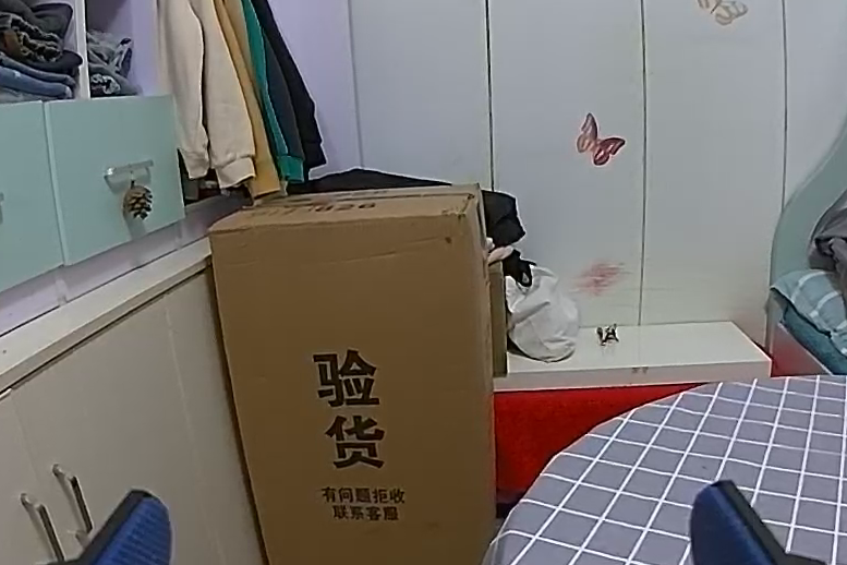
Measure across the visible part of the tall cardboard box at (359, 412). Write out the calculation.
Real size ≈ 45.1 cm
Opposite edges: (238, 421), (490, 403)
Size in pixels = sqrt((490 - 238)^2 + (421 - 403)^2) = 253 px
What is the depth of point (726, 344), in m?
1.569
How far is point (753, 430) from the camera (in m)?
0.537
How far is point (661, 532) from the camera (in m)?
0.421
